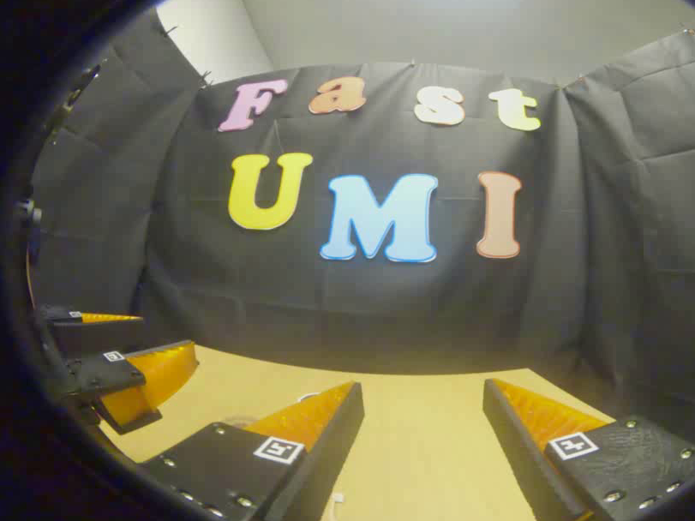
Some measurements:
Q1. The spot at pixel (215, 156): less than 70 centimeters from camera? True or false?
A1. false

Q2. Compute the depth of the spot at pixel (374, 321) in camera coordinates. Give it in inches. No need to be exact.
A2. Its depth is about 32 inches.

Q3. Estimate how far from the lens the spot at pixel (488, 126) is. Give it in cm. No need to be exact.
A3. The camera is 84 centimeters from the spot at pixel (488, 126).

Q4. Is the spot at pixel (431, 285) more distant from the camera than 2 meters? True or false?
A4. false

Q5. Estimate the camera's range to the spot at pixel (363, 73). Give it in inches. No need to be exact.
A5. About 40 inches.

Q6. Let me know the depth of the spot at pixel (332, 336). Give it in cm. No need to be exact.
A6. 83 centimeters or so.

